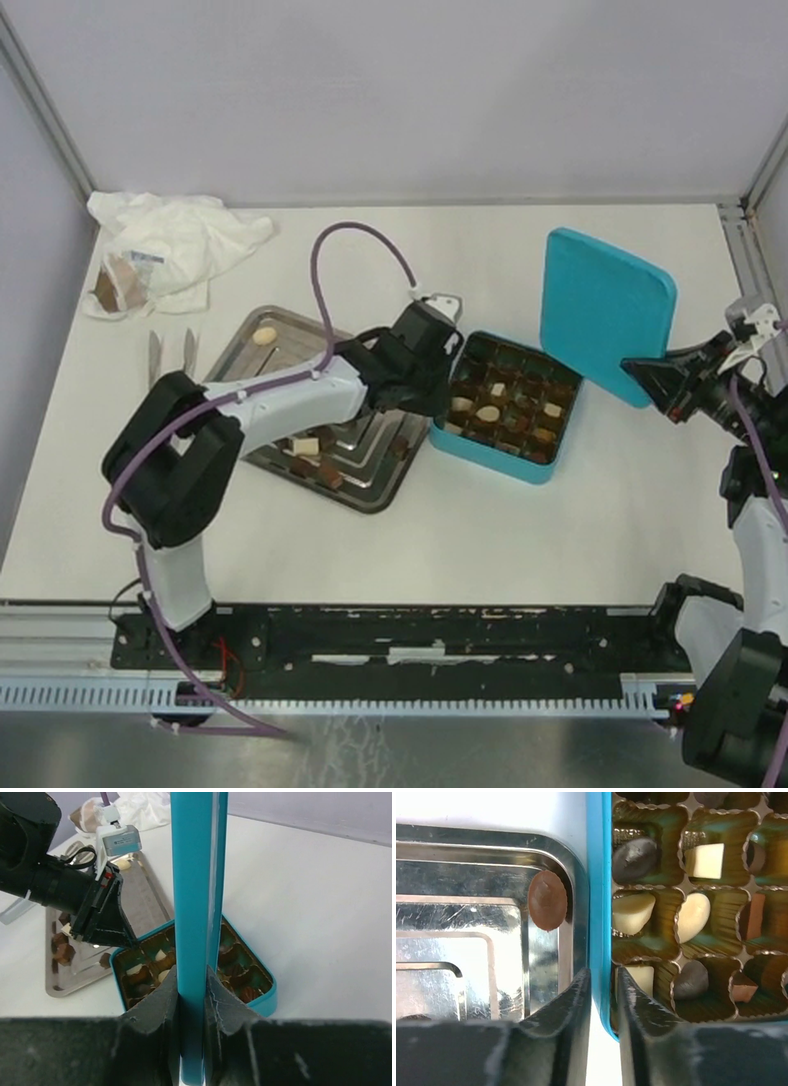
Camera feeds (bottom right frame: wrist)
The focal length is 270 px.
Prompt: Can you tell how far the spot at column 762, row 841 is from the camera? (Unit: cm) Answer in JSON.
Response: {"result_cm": 18.1}

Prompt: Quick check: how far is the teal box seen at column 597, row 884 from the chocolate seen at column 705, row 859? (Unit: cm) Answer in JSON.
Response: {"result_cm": 7.2}

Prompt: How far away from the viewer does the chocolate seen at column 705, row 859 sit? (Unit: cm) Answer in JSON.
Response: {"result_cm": 16.0}

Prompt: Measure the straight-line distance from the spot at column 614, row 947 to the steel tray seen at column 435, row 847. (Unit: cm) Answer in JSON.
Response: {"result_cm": 12.5}

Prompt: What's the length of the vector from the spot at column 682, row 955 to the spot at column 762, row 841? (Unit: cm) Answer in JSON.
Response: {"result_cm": 10.4}

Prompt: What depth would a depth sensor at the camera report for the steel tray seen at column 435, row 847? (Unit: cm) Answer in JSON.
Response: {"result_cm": 16.4}

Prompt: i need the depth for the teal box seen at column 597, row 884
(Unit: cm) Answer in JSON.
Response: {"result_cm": 14.3}

